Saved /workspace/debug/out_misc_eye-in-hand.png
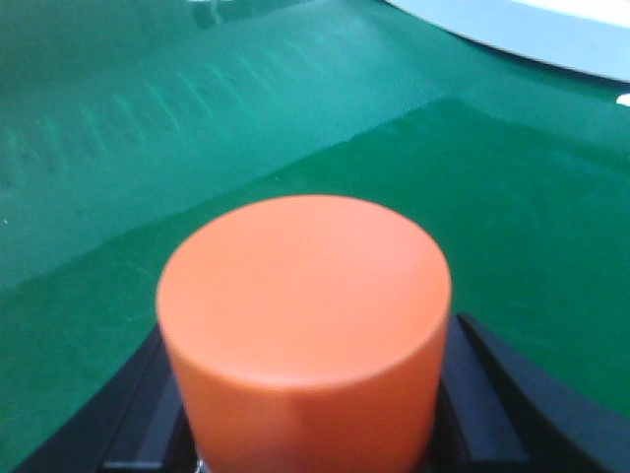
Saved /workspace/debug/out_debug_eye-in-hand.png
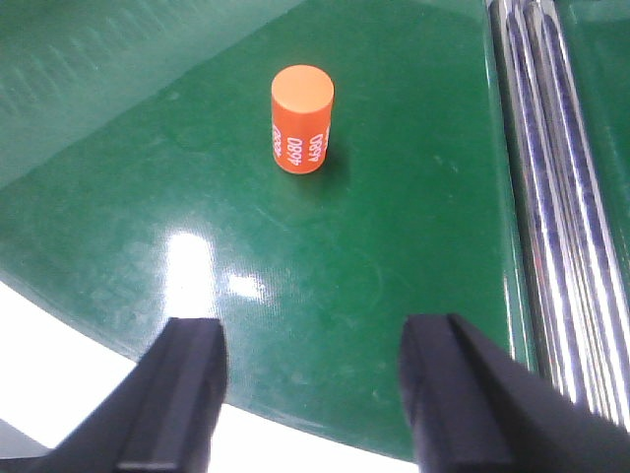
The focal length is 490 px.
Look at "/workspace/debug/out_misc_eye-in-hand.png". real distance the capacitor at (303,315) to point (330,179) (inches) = 10
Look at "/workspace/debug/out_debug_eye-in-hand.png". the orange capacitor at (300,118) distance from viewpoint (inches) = 13
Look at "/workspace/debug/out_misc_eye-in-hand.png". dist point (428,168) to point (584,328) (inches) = 5
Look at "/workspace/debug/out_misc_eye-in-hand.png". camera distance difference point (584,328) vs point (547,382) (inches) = 6
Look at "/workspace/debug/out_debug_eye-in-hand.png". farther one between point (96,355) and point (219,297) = point (219,297)
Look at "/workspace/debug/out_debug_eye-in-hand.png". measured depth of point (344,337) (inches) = 13
